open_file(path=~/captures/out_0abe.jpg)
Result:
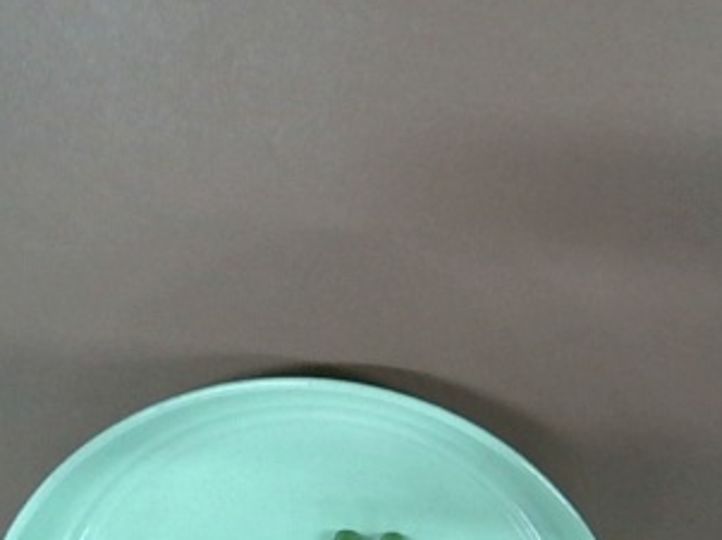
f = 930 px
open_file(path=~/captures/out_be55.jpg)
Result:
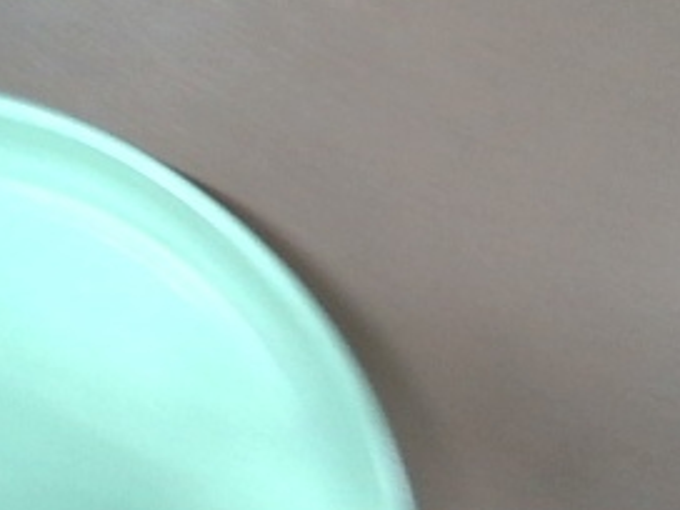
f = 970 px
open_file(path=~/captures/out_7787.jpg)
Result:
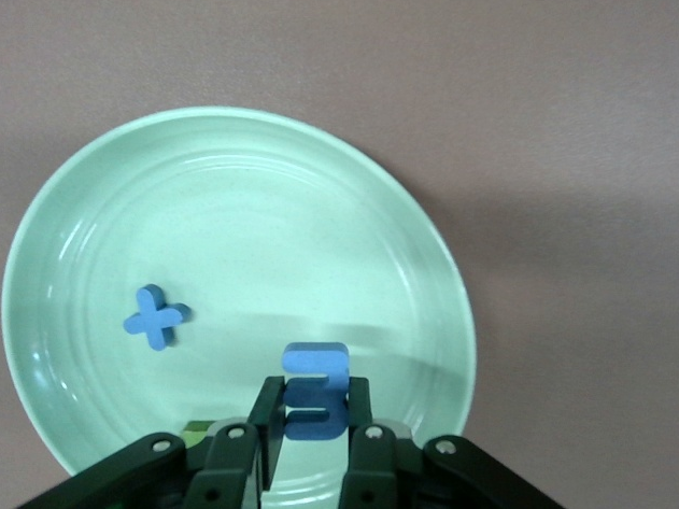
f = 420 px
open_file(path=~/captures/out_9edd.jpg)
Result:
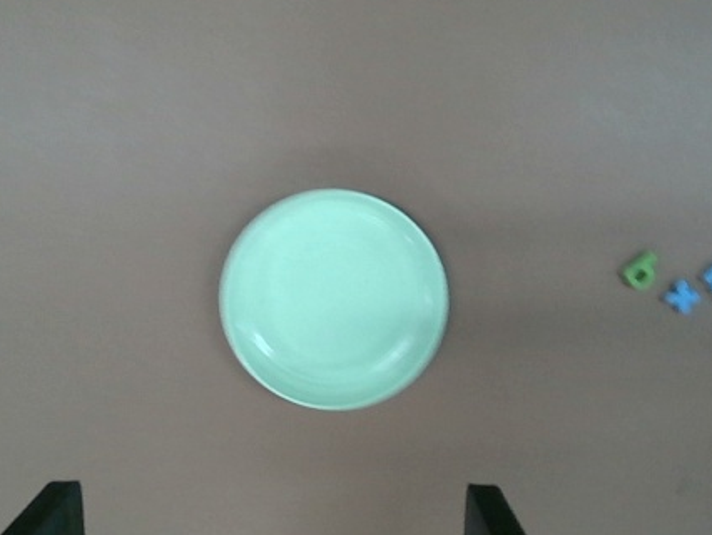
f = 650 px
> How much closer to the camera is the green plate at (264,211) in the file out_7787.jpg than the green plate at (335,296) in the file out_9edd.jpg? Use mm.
419 millimeters
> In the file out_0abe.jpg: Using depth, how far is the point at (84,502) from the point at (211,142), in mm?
Around 114 millimeters
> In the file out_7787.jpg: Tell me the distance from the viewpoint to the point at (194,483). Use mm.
Around 89 millimeters
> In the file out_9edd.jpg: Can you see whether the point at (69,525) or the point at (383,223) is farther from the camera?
The point at (383,223)
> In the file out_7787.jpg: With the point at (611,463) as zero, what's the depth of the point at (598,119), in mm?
Around -29 millimeters
